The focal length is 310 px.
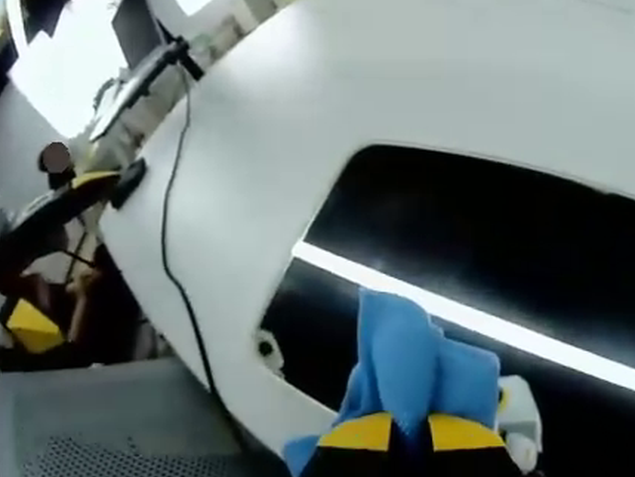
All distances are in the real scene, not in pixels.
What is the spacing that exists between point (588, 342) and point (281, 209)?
203 mm

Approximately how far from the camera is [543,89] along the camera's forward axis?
0.166 meters

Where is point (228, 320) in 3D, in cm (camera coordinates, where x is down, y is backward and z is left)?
(5.3, -20.2, 6.2)

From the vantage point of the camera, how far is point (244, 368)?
0.178 m

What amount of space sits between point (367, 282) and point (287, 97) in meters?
0.246

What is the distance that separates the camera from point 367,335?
0.120 metres

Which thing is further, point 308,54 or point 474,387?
point 308,54

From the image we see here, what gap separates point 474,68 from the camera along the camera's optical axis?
8.21 inches

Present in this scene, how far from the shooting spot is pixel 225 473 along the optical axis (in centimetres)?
15.1

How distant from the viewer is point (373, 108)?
233 millimetres

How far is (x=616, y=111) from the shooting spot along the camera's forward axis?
0.129 metres

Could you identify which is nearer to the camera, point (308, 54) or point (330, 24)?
point (308, 54)

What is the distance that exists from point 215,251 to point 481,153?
206mm

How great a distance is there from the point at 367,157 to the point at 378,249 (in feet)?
0.235

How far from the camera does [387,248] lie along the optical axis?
161 mm

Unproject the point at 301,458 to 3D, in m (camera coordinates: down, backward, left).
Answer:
(0.087, -0.104, 0.012)

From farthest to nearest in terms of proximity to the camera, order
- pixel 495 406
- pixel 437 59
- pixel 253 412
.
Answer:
pixel 437 59 → pixel 253 412 → pixel 495 406
